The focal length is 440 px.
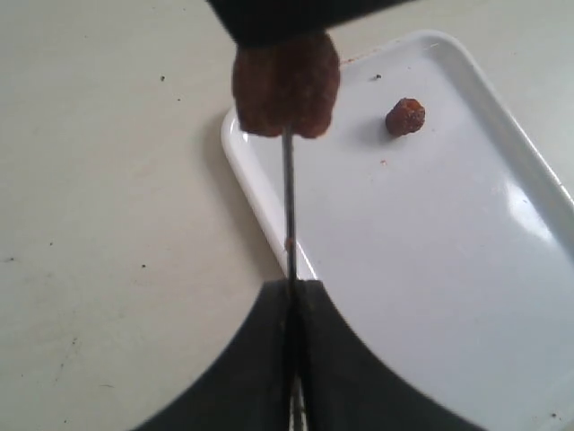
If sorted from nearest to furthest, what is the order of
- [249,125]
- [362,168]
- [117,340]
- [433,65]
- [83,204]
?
[249,125] < [117,340] < [83,204] < [362,168] < [433,65]

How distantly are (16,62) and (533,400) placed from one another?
38.5cm

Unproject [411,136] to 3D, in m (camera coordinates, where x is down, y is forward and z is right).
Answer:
(-0.041, 0.308, 0.087)

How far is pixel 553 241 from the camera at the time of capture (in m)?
0.294

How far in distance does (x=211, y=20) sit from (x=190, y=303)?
0.202 m

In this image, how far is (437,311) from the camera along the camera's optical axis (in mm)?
271

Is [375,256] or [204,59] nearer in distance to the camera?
[375,256]

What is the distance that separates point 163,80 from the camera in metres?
0.303

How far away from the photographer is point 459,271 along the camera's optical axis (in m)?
0.280

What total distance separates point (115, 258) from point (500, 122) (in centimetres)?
27.4

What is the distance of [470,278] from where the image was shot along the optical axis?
11.01 inches

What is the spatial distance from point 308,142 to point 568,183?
0.607ft

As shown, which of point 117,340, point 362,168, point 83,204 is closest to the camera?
point 117,340

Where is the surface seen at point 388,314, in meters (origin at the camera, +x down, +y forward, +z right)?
(0.072, 0.267, 0.062)

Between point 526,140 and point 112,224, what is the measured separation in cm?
28.1

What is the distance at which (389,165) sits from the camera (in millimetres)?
299

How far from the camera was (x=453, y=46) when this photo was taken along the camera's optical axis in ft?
1.090

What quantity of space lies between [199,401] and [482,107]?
314 millimetres

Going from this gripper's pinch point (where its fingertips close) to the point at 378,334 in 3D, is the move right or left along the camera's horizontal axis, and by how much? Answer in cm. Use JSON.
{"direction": "right", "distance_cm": 5.4}

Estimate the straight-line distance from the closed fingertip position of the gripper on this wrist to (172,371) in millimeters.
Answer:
154

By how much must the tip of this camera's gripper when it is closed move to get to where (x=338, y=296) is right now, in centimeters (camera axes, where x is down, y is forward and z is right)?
(2.9, 14.7, 3.0)

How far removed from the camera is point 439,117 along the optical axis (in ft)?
1.036

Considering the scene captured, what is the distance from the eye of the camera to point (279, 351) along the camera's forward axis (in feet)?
0.268

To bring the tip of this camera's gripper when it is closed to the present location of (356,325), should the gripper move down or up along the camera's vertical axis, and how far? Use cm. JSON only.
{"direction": "down", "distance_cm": 4.5}

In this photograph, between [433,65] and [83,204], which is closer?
[83,204]

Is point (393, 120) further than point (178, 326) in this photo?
Yes

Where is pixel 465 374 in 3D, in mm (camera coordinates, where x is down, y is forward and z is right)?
(105, 261, 105)
